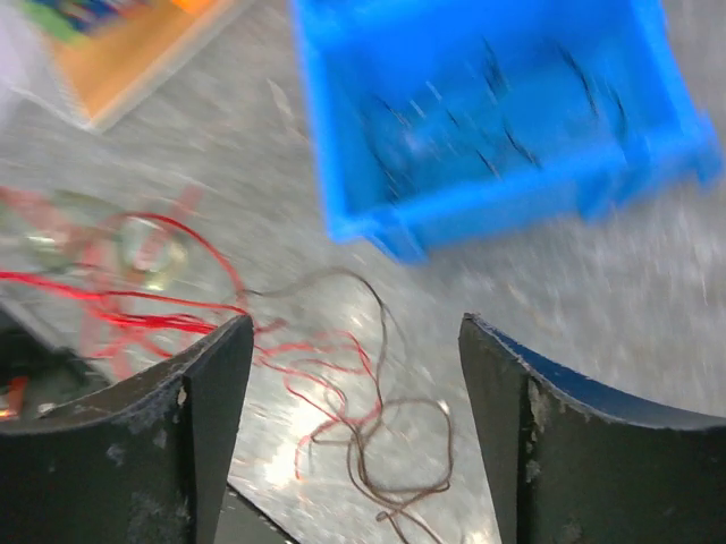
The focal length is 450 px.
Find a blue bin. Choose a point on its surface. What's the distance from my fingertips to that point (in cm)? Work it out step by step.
Where the fingertips would meet: at (354, 327), depth ≈ 14.9 cm
Blue bin: at (470, 118), depth ≈ 36.7 cm
Ahead = object depth - fingertip depth = 36.7 - 14.9 = 21.8 cm
Right of the fingertips ≈ 9.3 cm
Down from the fingertips ≈ -14.6 cm
Straight-line distance = √(ahead² + right² + down²) = √(21.8² + 9.3² + (-14.6)²) = 27.8 cm
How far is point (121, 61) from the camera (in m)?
0.490
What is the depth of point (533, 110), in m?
0.354
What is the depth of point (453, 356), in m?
0.338
